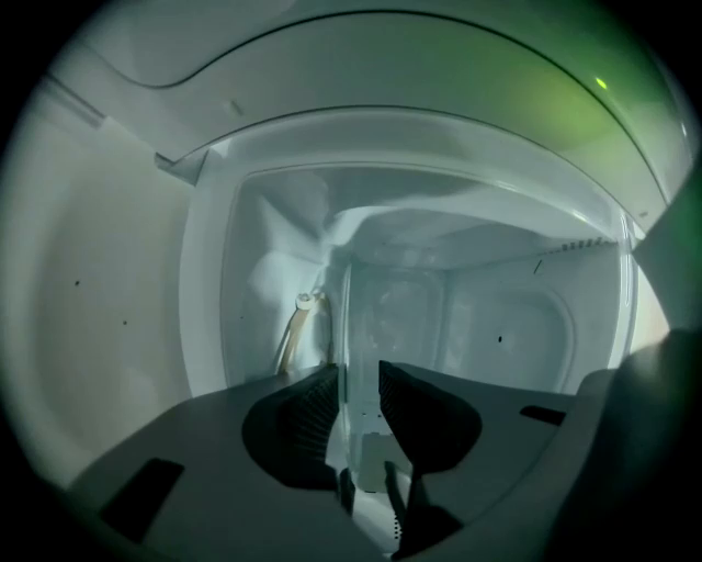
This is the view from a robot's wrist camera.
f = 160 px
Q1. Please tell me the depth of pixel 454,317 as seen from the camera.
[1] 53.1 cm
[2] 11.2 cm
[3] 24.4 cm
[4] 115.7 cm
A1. [3]

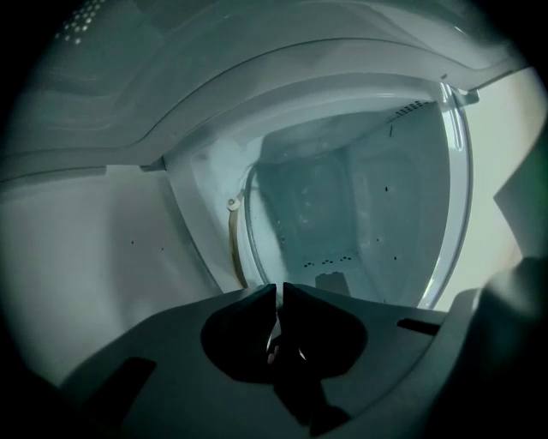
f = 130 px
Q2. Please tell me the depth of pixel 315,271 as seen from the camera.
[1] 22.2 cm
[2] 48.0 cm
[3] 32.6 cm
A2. [3]

